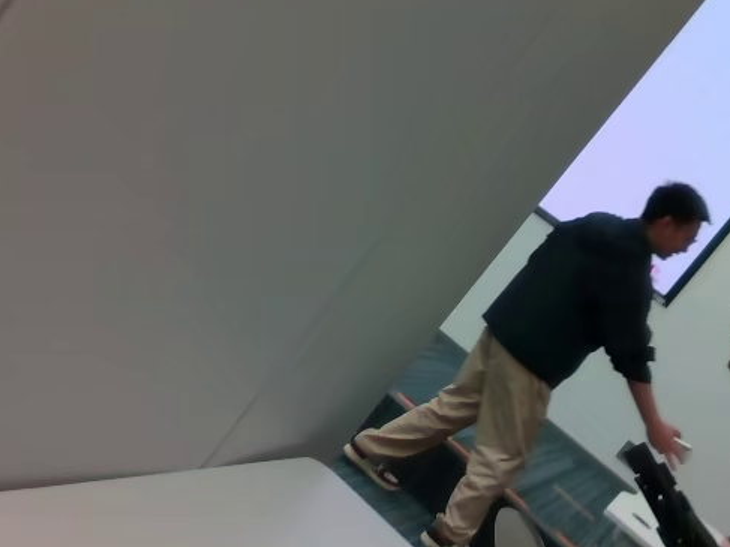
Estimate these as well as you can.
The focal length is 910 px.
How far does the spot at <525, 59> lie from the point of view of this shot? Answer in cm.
68.9 cm.
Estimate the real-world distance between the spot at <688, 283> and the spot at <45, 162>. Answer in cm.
353.6 cm.
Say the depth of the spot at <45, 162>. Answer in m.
0.402 m.
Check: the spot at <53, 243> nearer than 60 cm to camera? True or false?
True.
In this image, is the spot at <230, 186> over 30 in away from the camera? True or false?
False.
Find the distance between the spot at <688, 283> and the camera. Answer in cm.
363.7 cm.
